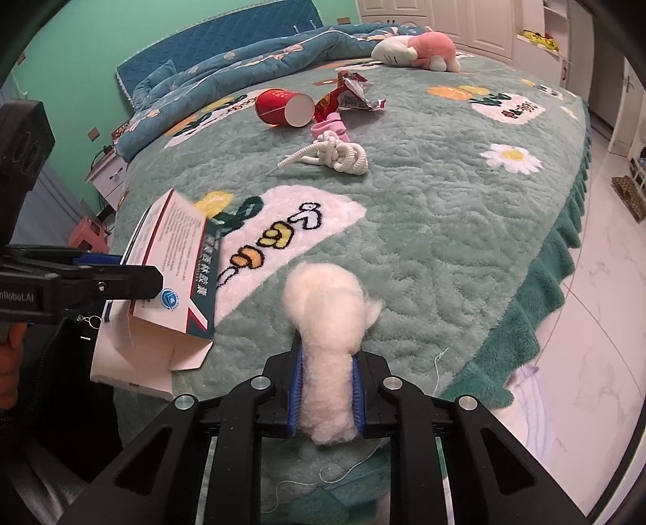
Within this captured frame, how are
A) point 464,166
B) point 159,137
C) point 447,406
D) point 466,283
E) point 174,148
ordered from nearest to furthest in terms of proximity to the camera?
point 447,406
point 466,283
point 464,166
point 174,148
point 159,137

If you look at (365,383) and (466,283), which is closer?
(365,383)

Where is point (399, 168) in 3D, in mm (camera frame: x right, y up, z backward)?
(75, 103, -220)

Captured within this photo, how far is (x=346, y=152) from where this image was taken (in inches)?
8.42

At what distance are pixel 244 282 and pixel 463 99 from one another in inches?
18.19

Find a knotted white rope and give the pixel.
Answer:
[335,156]

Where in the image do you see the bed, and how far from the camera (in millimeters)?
(444, 250), 145 millimeters

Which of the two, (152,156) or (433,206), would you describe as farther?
(152,156)

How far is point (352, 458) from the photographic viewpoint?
0.294 ft

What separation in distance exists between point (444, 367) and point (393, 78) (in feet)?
1.993

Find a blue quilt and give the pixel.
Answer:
(242,61)

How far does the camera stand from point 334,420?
0.088 metres

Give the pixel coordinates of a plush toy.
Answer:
(420, 51)

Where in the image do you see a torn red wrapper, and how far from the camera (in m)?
(347, 97), 0.283 m

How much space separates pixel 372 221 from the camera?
0.594ft

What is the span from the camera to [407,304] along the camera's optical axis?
12.9 centimetres

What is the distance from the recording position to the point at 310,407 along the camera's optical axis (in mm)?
90

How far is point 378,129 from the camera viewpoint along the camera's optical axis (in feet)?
0.899

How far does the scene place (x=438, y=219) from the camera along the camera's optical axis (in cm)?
16.4

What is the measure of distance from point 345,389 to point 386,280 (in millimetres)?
74

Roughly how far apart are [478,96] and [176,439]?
0.579 m

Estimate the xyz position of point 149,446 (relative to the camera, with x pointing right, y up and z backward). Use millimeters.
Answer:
(-48, -47, -43)

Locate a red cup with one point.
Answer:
[284, 108]
